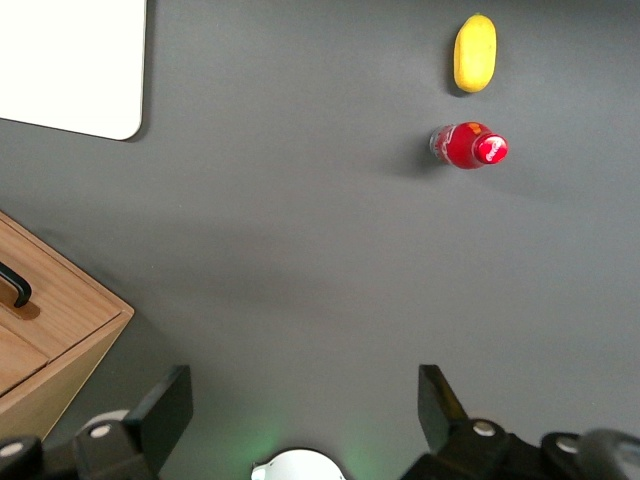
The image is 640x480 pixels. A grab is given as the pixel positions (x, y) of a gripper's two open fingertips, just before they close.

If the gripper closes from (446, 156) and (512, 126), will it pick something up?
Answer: Yes

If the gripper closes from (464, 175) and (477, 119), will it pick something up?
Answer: Yes

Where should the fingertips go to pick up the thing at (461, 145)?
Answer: [[469, 176], [480, 120]]

